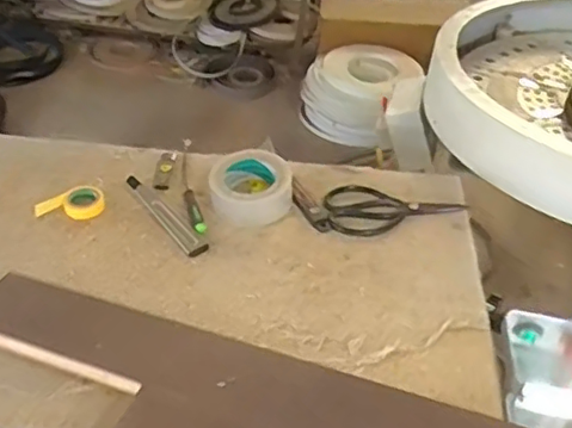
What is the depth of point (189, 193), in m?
0.961
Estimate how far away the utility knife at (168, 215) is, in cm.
93.4
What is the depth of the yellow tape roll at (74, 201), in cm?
95.2
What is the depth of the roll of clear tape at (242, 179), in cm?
93.7
